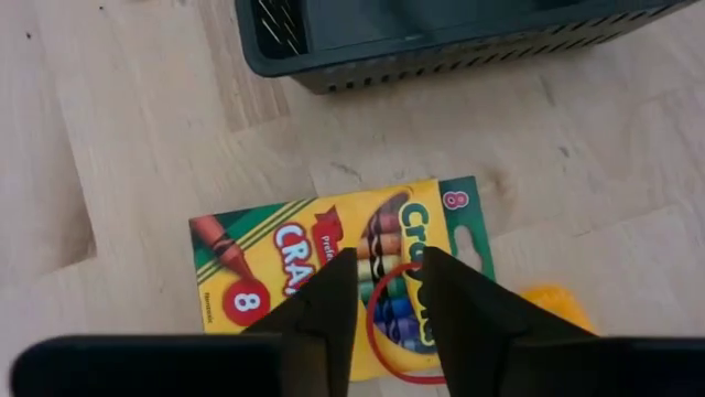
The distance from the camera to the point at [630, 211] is 15 cm.
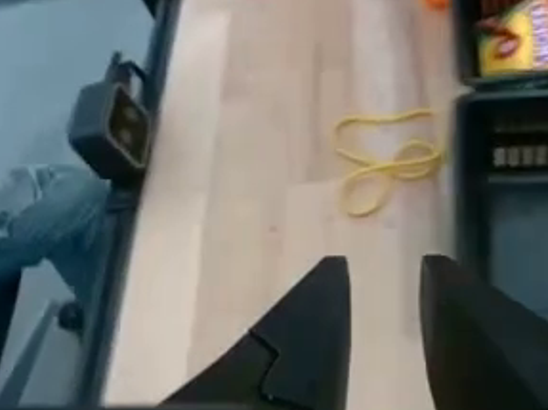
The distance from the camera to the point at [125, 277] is 37 cm.
